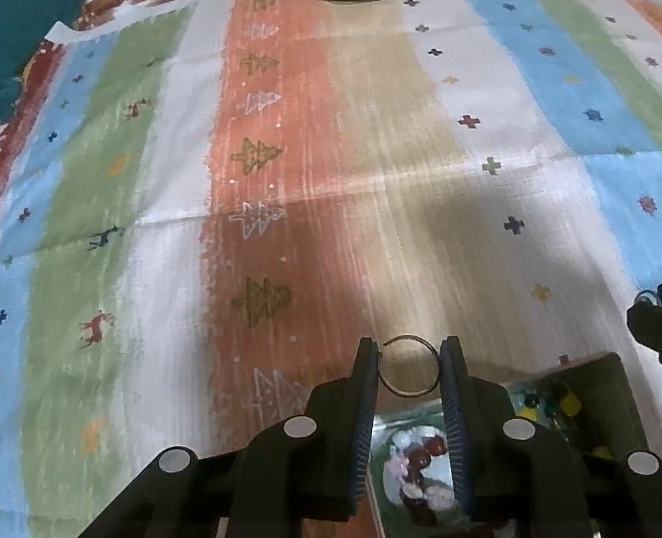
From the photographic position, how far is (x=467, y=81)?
0.364 m

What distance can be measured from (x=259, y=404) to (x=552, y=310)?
205mm

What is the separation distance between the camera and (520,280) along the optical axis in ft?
0.881

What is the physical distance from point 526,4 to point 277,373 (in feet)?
1.867

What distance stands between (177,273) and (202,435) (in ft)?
0.387

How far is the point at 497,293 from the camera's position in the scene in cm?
26.6

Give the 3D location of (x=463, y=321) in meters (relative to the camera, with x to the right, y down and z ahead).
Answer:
(0.087, 0.035, 0.260)

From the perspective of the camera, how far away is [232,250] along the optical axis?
29.7 centimetres

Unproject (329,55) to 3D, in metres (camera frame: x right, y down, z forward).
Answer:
(-0.009, -0.226, 0.398)

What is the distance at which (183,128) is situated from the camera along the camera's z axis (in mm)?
364

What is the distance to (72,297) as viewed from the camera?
0.965 feet

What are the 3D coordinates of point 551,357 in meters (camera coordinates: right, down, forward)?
(0.145, 0.062, 0.242)

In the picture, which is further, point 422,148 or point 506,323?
point 422,148

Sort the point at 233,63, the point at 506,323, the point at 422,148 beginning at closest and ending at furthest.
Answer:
the point at 506,323 → the point at 422,148 → the point at 233,63

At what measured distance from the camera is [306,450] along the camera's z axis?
76 mm

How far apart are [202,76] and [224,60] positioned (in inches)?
1.30

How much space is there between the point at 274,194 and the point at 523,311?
20.5cm

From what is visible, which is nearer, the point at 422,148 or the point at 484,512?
the point at 484,512

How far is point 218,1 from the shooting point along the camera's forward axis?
48.3cm

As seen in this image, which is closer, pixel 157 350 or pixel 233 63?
pixel 157 350

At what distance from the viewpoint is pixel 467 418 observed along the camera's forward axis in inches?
3.16

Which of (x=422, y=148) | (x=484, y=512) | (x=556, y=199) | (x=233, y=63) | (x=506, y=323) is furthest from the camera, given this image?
(x=233, y=63)

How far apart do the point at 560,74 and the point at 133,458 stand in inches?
20.97
